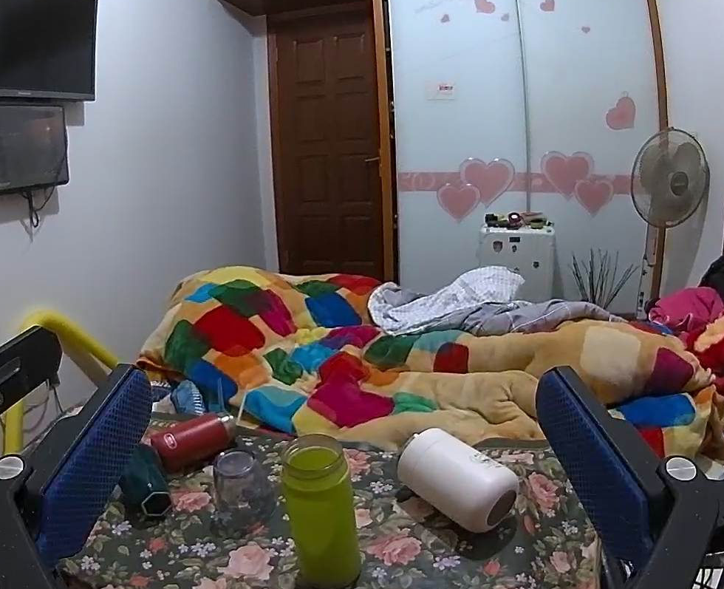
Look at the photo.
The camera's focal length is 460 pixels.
Operator: Camera-to-surface at <661, 179> range?
Options: 727 centimeters | 72 centimeters | 337 centimeters | 156 centimeters
Robot: 156 centimeters
Operator: How far into the scene is the surface at <333, 204>, counting from the camera?
Options: 119 centimeters | 192 centimeters | 310 centimeters | 74 centimeters
Robot: 310 centimeters
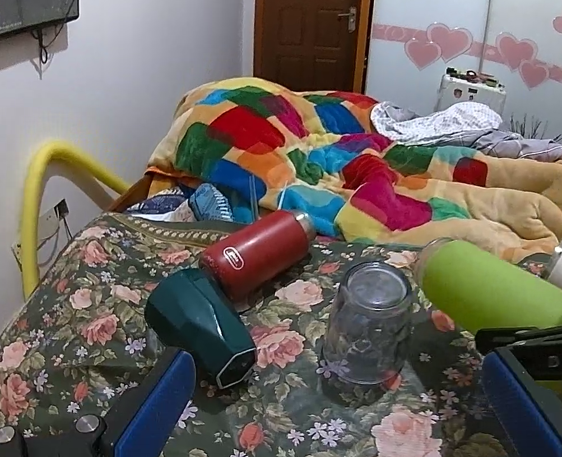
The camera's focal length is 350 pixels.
Operator: Camera-to-surface at <293, 22> range?
Options: 425 centimeters | 243 centimeters
Robot: 243 centimeters
Operator: How far into the scene is the surface at <390, 449>, counting from the camera?
Options: 10 centimeters | 21 centimeters | 15 centimeters | 7 centimeters
Robot: 21 centimeters
